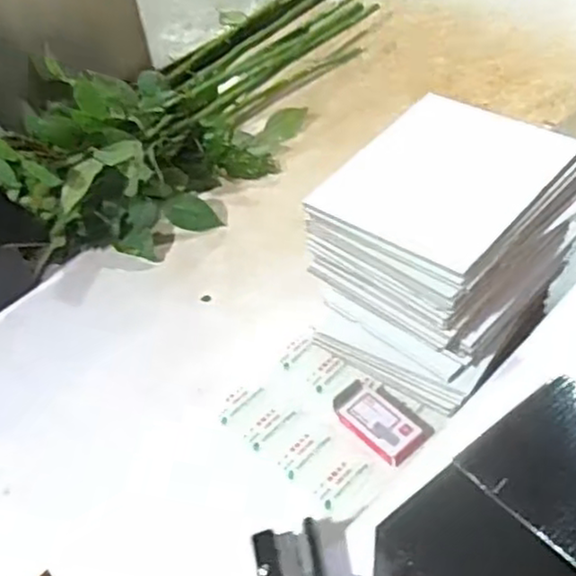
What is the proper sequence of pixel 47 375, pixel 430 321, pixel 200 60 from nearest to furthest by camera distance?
pixel 430 321 < pixel 47 375 < pixel 200 60

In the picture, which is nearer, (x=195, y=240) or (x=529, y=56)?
(x=195, y=240)

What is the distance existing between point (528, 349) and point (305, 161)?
0.436 meters

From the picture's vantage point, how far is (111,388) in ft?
2.419

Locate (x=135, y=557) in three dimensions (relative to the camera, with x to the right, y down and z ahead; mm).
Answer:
(-124, 221, 588)

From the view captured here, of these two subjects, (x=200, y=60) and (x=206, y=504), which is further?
(x=200, y=60)

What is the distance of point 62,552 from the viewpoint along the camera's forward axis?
0.609m

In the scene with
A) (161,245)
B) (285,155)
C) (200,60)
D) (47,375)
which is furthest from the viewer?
(200,60)

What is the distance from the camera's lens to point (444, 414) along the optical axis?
604mm

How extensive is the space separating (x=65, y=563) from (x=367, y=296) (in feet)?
1.107

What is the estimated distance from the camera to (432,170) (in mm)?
607

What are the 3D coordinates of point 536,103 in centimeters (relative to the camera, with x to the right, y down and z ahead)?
(33.1, -24.5, 94.5)

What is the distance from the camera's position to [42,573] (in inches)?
23.60

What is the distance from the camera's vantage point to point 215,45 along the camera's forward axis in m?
1.105

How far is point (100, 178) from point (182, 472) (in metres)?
0.391

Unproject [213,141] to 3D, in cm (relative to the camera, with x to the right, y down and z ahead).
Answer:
(-9.5, -19.0, 95.8)

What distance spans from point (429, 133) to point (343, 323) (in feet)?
0.615

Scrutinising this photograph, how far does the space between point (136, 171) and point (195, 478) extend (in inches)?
16.30

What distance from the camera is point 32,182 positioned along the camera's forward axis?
84.9cm

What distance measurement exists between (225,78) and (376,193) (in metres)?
0.509

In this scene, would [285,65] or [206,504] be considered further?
[285,65]

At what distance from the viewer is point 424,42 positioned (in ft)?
3.550

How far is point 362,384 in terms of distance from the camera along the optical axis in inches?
25.23
